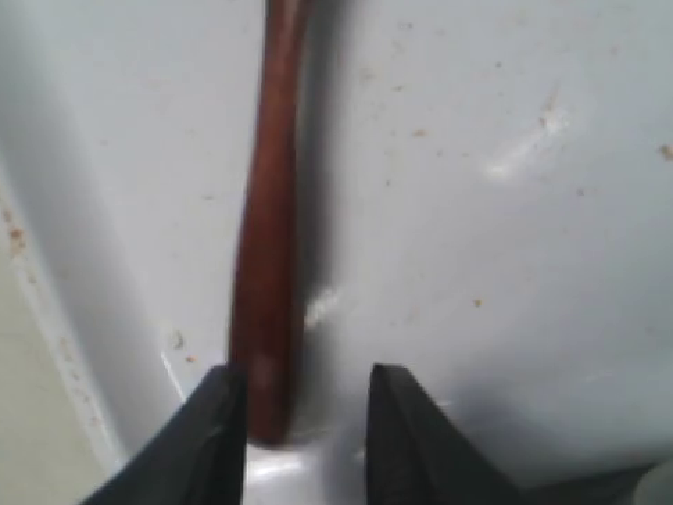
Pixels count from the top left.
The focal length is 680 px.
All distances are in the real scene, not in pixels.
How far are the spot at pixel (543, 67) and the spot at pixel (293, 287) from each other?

66 millimetres

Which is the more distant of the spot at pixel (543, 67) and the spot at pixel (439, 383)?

the spot at pixel (439, 383)

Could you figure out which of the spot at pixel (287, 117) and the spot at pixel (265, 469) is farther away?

the spot at pixel (265, 469)

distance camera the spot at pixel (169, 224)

144 millimetres

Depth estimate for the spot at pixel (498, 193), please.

140 millimetres

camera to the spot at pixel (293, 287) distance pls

146 millimetres

